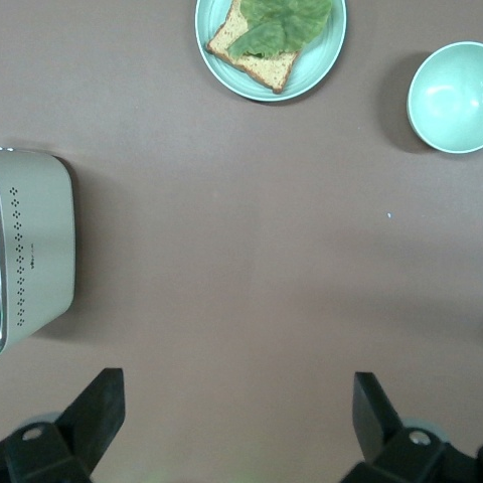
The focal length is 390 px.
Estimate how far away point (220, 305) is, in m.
0.604
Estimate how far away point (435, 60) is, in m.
0.491
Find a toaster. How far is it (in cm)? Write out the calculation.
Pixel: (6, 221)
Edges: (6, 148), (6, 347)
Span in the image = 347 - 148 = 199 px
True span ≈ 23.7 cm
Depth = focal length × true span / span in the image = 390 × 23.7 / 199 = 46.4 cm
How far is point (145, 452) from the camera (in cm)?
65.5
